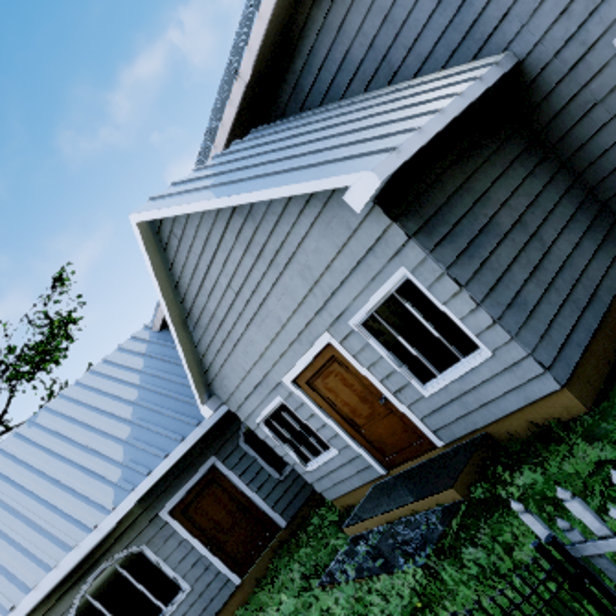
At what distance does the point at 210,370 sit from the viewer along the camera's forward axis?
1066cm

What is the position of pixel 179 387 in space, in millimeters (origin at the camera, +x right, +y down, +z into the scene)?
(-3056, 1944, 13850)

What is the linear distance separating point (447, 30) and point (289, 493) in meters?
9.32

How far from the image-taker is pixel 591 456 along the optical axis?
5.52m

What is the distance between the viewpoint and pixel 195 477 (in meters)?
12.3

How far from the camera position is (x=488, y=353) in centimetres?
649

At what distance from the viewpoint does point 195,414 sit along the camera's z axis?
503 inches

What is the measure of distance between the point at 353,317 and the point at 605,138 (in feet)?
12.3

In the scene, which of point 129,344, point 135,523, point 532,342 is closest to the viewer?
point 532,342

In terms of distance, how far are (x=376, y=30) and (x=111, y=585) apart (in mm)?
10387

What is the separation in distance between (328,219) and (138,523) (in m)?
7.90

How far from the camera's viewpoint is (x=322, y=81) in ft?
31.5

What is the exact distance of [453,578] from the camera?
5.38 meters

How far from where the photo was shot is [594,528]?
3092 millimetres

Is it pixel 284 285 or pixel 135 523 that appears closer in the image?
pixel 284 285

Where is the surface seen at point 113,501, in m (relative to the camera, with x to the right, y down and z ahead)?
(-3.84, 3.83, 11.14)

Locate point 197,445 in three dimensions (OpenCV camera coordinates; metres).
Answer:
(-2.44, 3.09, 12.68)

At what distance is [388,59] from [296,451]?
21.0 ft

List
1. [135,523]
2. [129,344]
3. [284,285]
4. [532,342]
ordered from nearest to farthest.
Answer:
[532,342] < [284,285] < [135,523] < [129,344]

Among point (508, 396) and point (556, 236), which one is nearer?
point (508, 396)

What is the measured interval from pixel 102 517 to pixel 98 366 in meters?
5.67

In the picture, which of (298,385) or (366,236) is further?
(298,385)

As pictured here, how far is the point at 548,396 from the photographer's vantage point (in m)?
6.34
